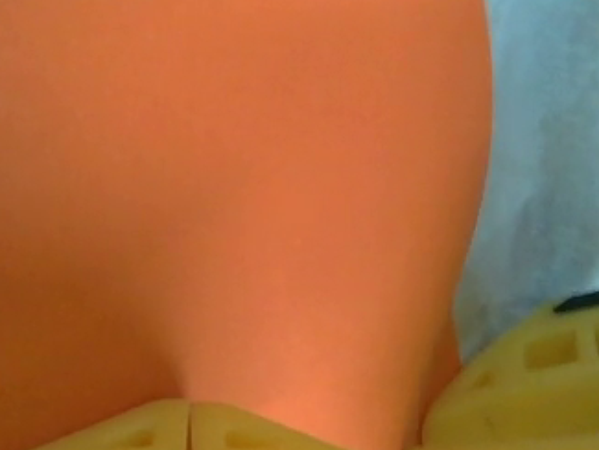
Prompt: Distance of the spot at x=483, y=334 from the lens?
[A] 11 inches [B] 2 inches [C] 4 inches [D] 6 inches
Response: [D] 6 inches

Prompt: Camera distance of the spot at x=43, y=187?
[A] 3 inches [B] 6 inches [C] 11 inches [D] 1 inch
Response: [A] 3 inches

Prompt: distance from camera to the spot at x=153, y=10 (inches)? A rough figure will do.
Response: 3 inches

